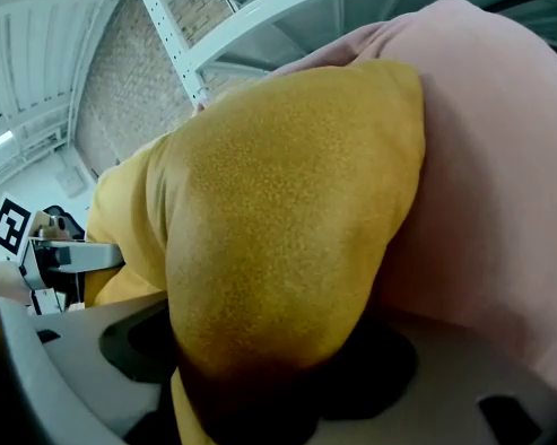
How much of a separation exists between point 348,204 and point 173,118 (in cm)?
156.7

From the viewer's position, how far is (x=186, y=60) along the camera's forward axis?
26.0 centimetres

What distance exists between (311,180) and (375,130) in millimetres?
37

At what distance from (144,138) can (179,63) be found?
1.58 meters

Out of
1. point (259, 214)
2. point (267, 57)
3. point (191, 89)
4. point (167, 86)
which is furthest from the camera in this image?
point (167, 86)

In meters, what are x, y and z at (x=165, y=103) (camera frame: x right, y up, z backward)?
(-0.887, 0.953, -0.990)

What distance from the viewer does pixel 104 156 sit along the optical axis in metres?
1.72

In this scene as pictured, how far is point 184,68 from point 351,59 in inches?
15.70

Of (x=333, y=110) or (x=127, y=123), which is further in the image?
(x=127, y=123)

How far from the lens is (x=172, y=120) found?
1.08m

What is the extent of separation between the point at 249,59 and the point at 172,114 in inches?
41.28

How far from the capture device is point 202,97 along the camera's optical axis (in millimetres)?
321

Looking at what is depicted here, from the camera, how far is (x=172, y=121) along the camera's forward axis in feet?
3.58

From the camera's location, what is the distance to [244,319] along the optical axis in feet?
0.17

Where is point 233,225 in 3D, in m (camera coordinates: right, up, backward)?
(-0.015, -0.001, -0.055)

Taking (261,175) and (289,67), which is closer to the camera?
(261,175)

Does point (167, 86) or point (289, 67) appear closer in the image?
point (289, 67)

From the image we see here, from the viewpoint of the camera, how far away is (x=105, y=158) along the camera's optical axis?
1.76 meters

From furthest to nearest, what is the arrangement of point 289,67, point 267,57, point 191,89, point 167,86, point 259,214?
point 167,86 > point 267,57 > point 191,89 > point 289,67 > point 259,214

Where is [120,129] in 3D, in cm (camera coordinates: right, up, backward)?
(-179.8, 105.2, -128.8)

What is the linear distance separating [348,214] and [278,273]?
1.21 inches

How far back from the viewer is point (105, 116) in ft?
4.00

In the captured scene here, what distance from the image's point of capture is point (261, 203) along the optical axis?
5.5 centimetres
